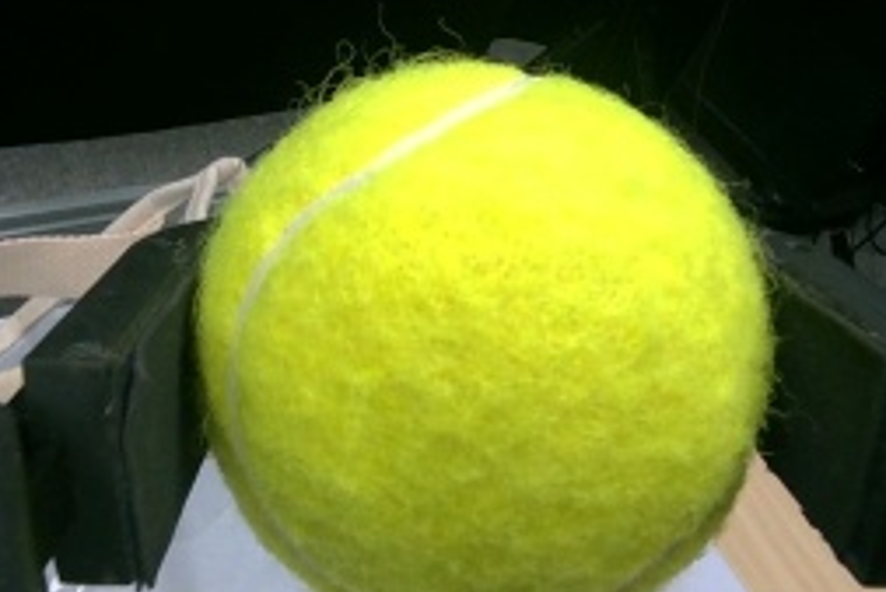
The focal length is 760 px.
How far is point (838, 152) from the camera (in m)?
1.419
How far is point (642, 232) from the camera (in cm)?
7.0
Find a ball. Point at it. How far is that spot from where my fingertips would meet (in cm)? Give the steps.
Where the fingertips would meet: at (465, 271), depth ≈ 11.2 cm
Ball: at (485, 341), depth ≈ 6.6 cm
Ahead = object depth − fingertip depth = 6.6 − 11.2 = -4.6 cm
Right of the fingertips ≈ -0.2 cm
Down from the fingertips ≈ 0.3 cm
Straight-line distance = √(ahead² + right² + down²) = √((-4.6)² + (-0.2)² + 0.3²) = 4.6 cm
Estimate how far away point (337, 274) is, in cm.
6.9
